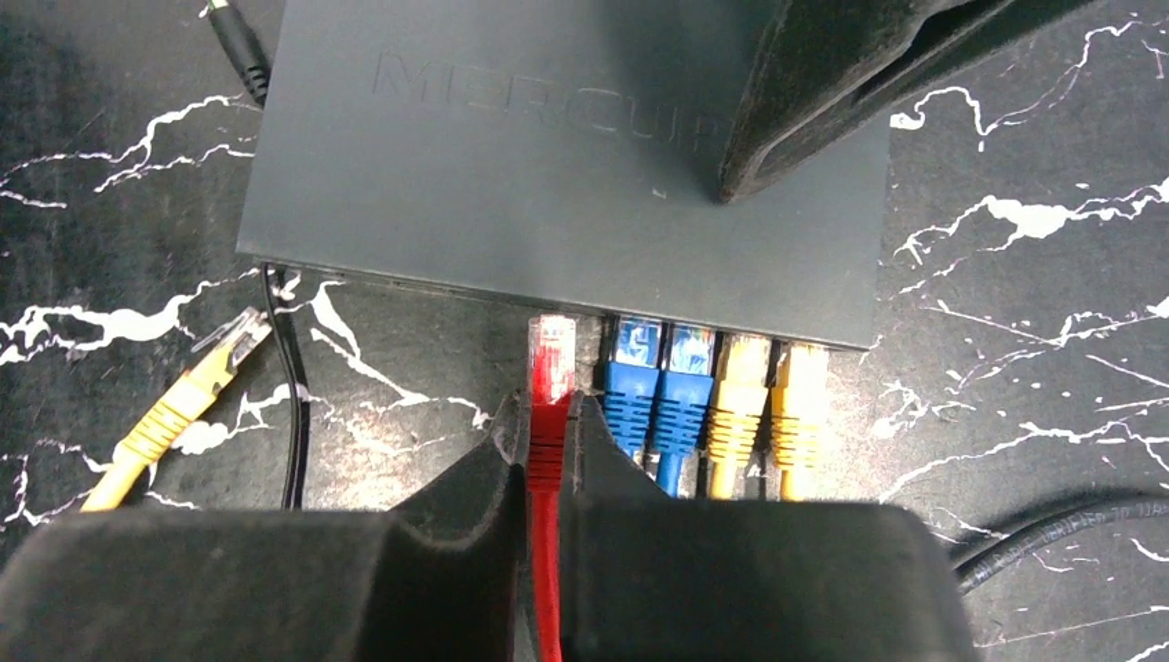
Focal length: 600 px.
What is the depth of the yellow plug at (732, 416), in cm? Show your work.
Physical size ≈ 1.3 cm
Opposite edges: (712, 414), (759, 420)
Apparent size = sqrt((759 - 712)^2 + (420 - 414)^2) = 47 px
Distance from the camera = focal length * physical size / apparent size = 600 * 1.3 / 47 = 16.6 cm
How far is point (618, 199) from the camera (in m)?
0.149
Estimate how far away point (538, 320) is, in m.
0.157
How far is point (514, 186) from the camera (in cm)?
14.7
